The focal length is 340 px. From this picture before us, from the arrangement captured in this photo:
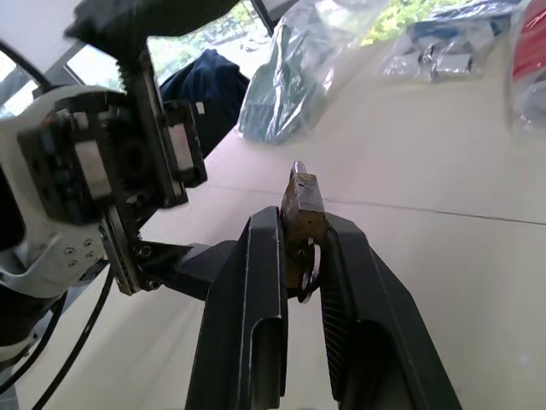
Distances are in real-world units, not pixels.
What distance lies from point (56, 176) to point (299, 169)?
0.271 ft

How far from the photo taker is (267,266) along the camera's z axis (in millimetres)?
69

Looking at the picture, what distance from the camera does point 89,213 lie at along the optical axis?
11.4cm

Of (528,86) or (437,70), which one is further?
(437,70)

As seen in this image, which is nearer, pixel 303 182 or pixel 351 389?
pixel 351 389

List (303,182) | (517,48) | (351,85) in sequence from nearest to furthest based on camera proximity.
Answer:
(303,182) < (517,48) < (351,85)

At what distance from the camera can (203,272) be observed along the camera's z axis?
0.117 metres

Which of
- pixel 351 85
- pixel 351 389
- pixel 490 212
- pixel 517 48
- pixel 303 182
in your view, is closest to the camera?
pixel 351 389

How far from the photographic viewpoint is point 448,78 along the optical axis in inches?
15.51

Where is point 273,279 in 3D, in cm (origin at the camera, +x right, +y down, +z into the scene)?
(0.1, 1.4, 6.6)

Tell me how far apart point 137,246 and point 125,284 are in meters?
0.016

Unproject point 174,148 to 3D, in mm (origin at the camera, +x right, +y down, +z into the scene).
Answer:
(-37, -23, 131)

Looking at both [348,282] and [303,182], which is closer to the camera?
[348,282]

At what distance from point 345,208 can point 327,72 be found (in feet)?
0.921

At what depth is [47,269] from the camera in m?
0.162

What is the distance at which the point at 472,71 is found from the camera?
37.2 centimetres

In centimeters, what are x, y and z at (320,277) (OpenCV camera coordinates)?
(1.3, 1.7, 8.2)

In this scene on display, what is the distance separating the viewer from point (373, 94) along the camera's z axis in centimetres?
45.0

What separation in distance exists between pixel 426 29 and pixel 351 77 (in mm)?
111

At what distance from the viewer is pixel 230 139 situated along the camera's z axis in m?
0.623

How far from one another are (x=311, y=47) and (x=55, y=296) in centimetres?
47.1

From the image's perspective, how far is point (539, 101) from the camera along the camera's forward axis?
272mm
